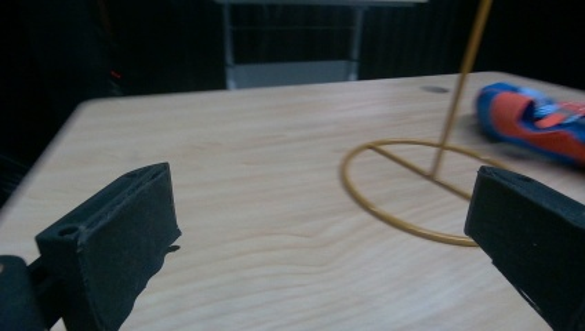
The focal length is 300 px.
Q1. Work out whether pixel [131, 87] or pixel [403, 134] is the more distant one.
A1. pixel [131, 87]

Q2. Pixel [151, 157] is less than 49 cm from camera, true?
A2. Yes.

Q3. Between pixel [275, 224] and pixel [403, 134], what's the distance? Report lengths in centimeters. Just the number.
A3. 21.4

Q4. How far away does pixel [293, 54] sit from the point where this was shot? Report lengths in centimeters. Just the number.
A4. 185.5

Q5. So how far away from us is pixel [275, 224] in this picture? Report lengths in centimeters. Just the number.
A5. 20.9

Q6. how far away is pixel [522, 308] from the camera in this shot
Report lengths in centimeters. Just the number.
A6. 15.6

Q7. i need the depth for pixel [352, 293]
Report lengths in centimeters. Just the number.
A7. 16.2

